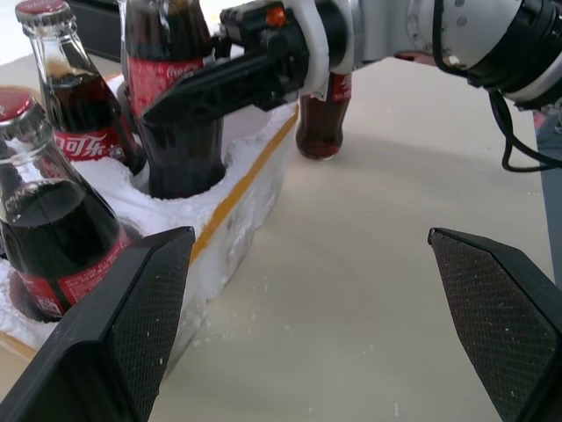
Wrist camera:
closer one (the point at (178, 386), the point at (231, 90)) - The point at (231, 90)
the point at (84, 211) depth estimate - 6 inches
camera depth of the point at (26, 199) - 5 inches
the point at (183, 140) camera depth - 8 inches
